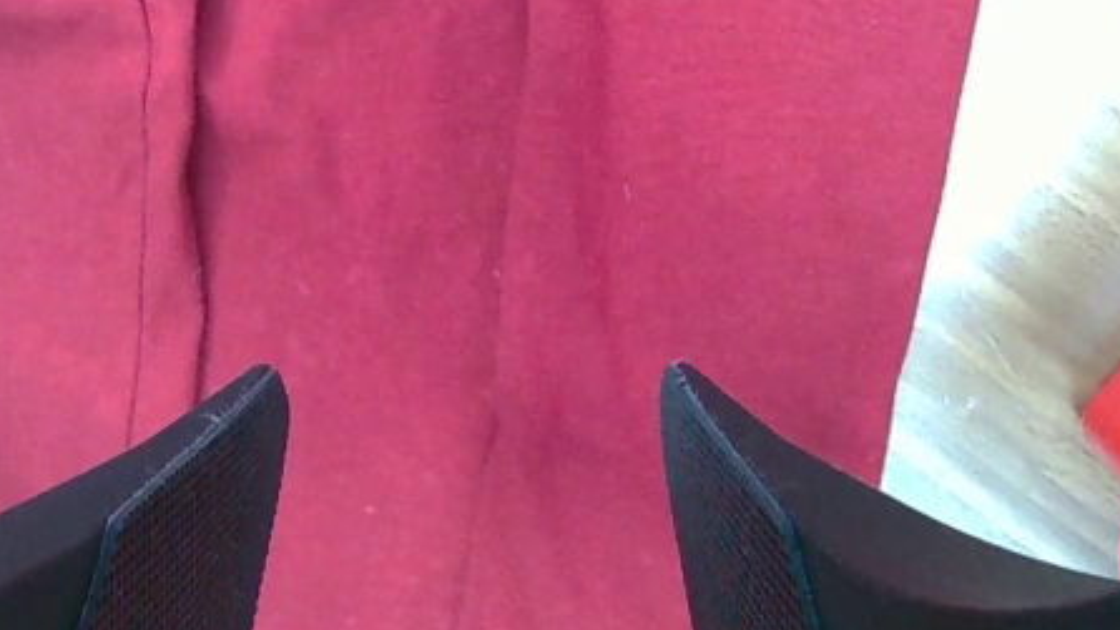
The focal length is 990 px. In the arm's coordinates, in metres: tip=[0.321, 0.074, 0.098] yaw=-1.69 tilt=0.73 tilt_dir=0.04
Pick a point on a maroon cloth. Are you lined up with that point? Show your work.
Maroon cloth: pixel (458, 38)
Where the gripper would land, going straight down: (532, 288)
Offset right in the picture ≈ -0.017 m
Offset up in the picture ≈ 0.057 m
Picture right, in the arm's axes = (cos(yaw), sin(yaw)) = (cos(-1.69), sin(-1.69)) = (-0.119, -0.993)
Picture up, in the arm's axes = (-sin(yaw), cos(yaw)) = (0.993, -0.119)
Move = offset right × picture right + offset up × picture up = -0.017 × (-0.119, -0.993) + 0.057 × (0.993, -0.119) = (0.059, 0.010) m
Target = tip + move = (0.321, 0.074) + (0.059, 0.010) = (0.380, 0.084) m
Length of the move = √(0.059² + 0.010²) = 0.060 m
Lined up (within 0.02 m)? 0.060 ≥ 0.02, so no
